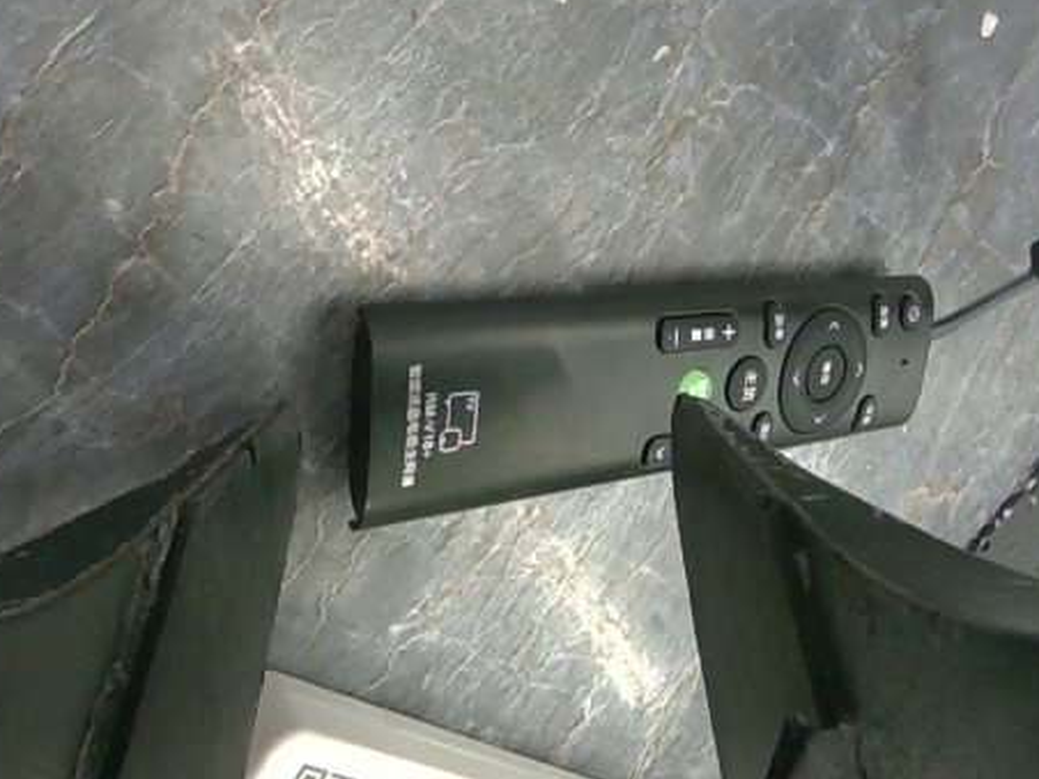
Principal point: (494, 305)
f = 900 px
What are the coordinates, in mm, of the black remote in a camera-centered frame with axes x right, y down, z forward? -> (-1, 17, 157)
